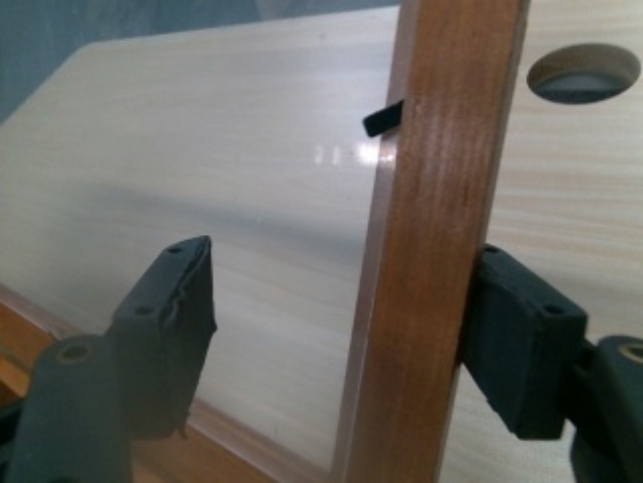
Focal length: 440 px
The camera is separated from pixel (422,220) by 8 cm.
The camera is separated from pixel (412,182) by 8 cm.
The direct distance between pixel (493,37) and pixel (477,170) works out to 2 cm.
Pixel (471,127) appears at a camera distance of 8 cm.
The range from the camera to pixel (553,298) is 8 cm.
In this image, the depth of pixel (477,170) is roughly 8 cm.
